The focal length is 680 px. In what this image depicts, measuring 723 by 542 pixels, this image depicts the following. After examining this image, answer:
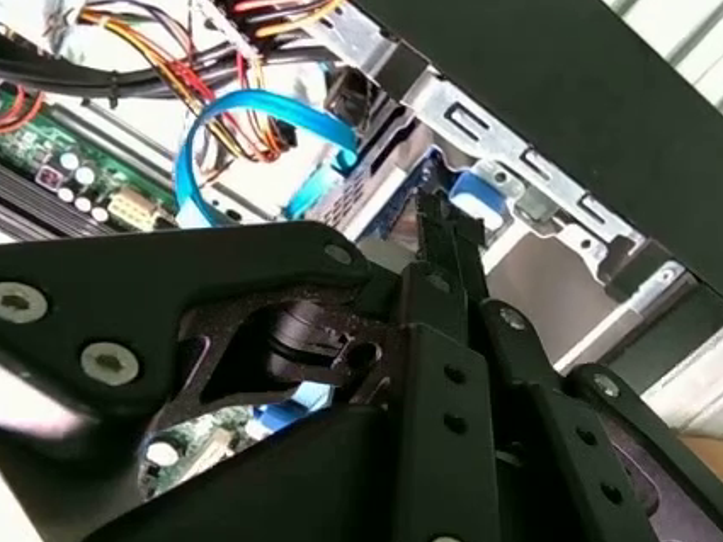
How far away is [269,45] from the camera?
0.167 m

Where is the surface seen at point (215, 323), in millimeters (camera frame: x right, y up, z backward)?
(-20, -7, -95)

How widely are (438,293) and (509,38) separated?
0.074 metres

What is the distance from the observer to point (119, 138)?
342mm

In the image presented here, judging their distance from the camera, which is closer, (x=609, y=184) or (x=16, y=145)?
(x=609, y=184)

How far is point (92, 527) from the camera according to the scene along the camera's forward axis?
0.219 ft

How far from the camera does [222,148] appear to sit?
33.0cm

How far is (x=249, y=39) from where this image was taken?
0.163 meters

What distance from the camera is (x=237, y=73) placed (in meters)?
0.274

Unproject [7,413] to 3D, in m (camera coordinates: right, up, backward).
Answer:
(-0.035, -0.014, -0.068)

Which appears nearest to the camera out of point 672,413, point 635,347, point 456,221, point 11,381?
point 11,381

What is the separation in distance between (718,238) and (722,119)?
0.035m

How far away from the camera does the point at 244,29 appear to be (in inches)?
6.43

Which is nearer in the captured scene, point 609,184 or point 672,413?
point 609,184

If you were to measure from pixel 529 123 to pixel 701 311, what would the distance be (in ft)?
0.270

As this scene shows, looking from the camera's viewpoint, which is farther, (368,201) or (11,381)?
(368,201)

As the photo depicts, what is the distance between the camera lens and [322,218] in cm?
25.5

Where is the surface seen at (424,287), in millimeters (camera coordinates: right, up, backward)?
(11, -3, -121)

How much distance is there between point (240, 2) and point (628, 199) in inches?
4.40

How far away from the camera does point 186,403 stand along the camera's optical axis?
3.92 inches

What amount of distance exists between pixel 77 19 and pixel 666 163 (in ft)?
0.734

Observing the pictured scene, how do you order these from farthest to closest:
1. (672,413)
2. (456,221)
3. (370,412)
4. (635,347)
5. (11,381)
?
(672,413) > (635,347) > (456,221) > (370,412) > (11,381)

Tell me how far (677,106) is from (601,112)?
20 millimetres
